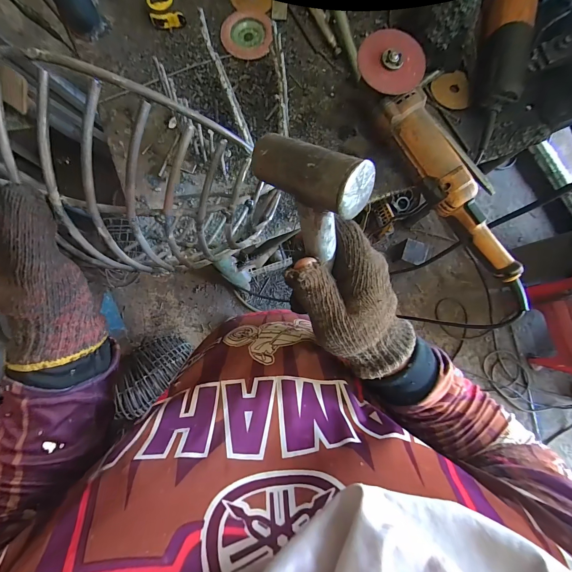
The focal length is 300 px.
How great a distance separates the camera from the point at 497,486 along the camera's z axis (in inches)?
8.45

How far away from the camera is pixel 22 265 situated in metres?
0.191

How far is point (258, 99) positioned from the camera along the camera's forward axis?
0.482 metres

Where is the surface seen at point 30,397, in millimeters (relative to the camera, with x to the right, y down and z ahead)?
(-202, 89, 236)

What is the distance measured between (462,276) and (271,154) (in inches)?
56.15

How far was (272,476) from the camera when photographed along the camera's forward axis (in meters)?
0.200

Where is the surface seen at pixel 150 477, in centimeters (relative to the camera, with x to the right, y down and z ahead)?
(-8.8, 12.4, 19.2)

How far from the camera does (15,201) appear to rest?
6.71 inches

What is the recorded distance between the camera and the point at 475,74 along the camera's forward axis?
1.551ft

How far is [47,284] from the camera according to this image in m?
0.205

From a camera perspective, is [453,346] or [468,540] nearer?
[468,540]

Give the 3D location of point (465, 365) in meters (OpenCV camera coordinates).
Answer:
(0.789, 0.349, 1.309)

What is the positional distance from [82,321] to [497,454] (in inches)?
14.67

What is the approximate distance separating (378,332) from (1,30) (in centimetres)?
128.8

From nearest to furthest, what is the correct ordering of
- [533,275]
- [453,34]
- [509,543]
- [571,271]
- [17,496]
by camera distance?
[509,543] → [17,496] → [453,34] → [571,271] → [533,275]

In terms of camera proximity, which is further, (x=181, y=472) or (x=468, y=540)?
(x=181, y=472)

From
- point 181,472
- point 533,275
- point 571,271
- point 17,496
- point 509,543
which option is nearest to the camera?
point 509,543

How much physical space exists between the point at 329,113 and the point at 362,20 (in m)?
0.182

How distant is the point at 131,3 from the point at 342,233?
1.931 feet

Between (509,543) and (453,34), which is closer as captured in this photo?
(509,543)

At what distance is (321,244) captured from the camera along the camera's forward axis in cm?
20.9

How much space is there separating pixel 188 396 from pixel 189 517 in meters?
0.116

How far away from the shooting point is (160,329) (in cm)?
131.8
